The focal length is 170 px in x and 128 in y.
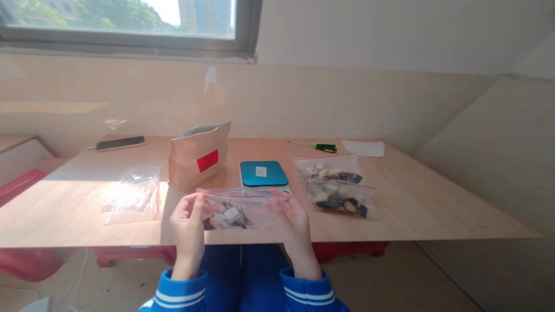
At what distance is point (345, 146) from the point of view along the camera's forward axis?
2.673 ft

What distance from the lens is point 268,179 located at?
50.0 centimetres

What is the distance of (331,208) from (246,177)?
23.1 centimetres

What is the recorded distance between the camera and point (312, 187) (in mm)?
503

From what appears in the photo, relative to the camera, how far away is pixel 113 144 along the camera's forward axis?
0.53 m

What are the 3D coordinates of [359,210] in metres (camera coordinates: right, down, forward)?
(0.188, 0.170, 0.481)

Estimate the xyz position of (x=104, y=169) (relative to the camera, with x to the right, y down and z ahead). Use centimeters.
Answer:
(-51.3, 5.8, 42.4)

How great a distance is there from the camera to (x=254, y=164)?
0.55 m

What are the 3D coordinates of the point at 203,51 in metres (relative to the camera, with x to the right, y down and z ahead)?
(-0.224, -0.431, 0.466)

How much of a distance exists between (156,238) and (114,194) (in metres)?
0.19

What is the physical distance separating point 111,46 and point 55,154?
24.49 inches

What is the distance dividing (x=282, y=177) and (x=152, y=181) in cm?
36.5

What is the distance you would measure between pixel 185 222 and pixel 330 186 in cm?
37.3

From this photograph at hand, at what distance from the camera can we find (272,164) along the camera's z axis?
0.56 meters

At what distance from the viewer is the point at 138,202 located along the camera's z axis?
0.37 metres

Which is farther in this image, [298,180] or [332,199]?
[298,180]

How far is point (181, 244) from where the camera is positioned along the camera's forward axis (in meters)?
0.24

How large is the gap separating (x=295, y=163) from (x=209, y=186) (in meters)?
0.29

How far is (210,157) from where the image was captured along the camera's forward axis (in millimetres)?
409

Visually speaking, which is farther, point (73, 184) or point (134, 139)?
point (134, 139)
